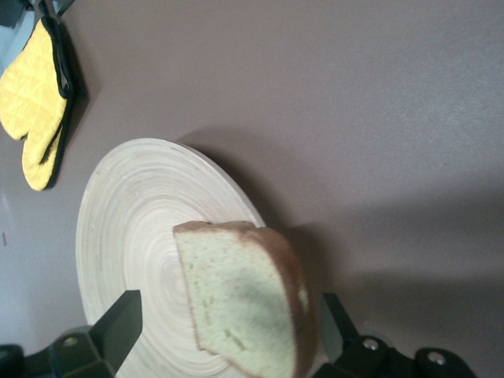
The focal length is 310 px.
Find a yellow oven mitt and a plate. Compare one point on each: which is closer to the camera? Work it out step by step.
Yellow oven mitt: at (35, 98), depth ≈ 45.7 cm
Plate: at (151, 185), depth ≈ 30.8 cm
Depths: 30.8 < 45.7
Closer to the camera: plate
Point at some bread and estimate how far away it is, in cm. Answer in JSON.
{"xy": [250, 303], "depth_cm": 20.7}
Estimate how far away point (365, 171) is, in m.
0.208
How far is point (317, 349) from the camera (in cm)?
24.1
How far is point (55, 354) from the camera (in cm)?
10.0
